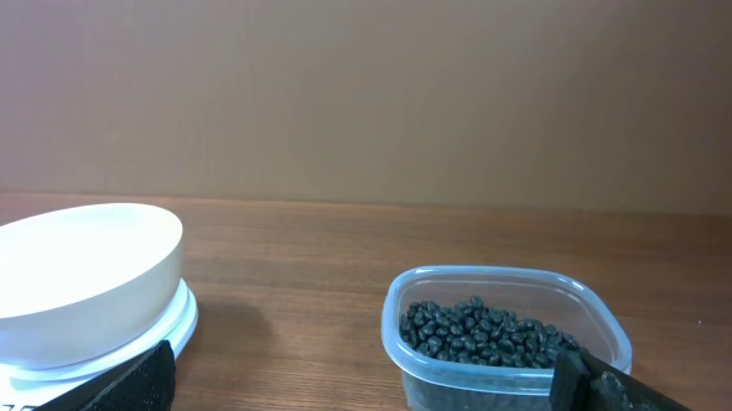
**Measuring sideways from the scale at [17, 389], which edge of the frame, left or right, could a ruler reach only in the longest distance?**
right

**Would the white bowl at [81, 264] be right of centre in a horizontally flipped copy of this image?**
yes

